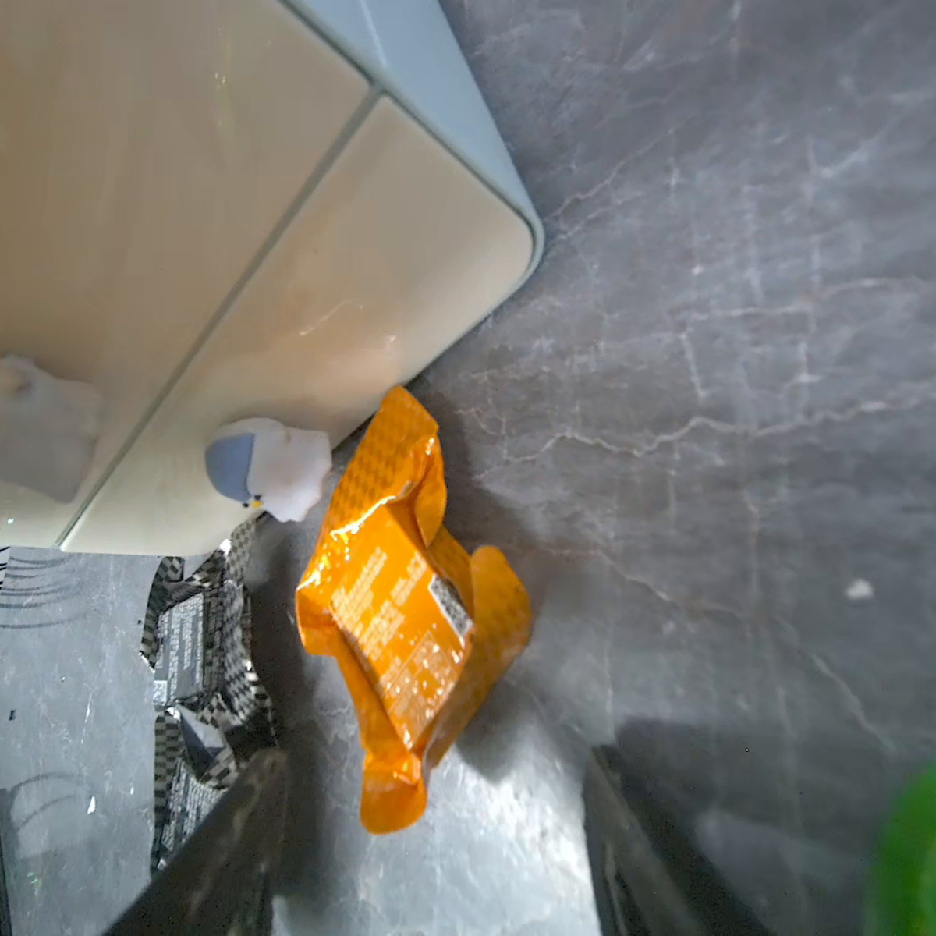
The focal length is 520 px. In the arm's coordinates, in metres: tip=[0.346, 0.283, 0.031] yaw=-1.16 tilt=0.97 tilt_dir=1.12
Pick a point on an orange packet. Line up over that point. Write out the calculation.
Orange packet: at (418, 612)
Going straight down, the gripper lands at: (513, 739)
Offset right in the image ≈ -0.011 m
Offset up in the image ≈ 0.024 m
Image right, in the arm's axes = (cos(yaw), sin(yaw)) = (cos(-1.16), sin(-1.16)) = (0.399, -0.917)
Image up, in the arm's axes = (-sin(yaw), cos(yaw)) = (0.917, 0.399)
Move = offset right * image right + offset up * image up = -0.011 * (0.399, -0.917) + 0.024 * (0.917, 0.399) = (0.018, 0.020) m
Target = tip + move = (0.346, 0.283) + (0.018, 0.020) = (0.364, 0.303) m
Length of the move = sqrt(0.018^2 + 0.020^2) = 0.027 m
Lined up before the move (within 0.02 m)? 0.027 >= 0.02, so no
